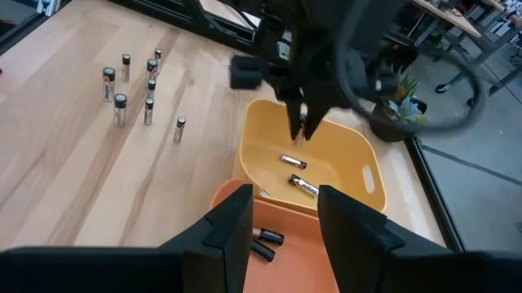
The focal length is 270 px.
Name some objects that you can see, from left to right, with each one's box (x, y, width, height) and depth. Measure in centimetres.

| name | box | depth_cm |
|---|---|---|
| battery | [103, 67, 13, 35] | 32.5 |
| battery | [113, 94, 14, 34] | 30.5 |
| battery | [122, 54, 8, 28] | 35.8 |
| battery | [144, 98, 10, 27] | 33.4 |
| battery | [145, 59, 13, 29] | 36.1 |
| battery | [145, 79, 11, 20] | 34.3 |
| battery | [173, 117, 13, 26] | 33.3 |
| orange plastic bin | [210, 179, 128, 114] | 31.9 |
| yellow plastic bin | [234, 99, 153, 117] | 42.4 |
| battery | [280, 155, 27, 14] | 41.4 |
| battery | [288, 174, 31, 23] | 38.6 |
| potted succulent plant | [370, 68, 57, 74] | 49.2 |

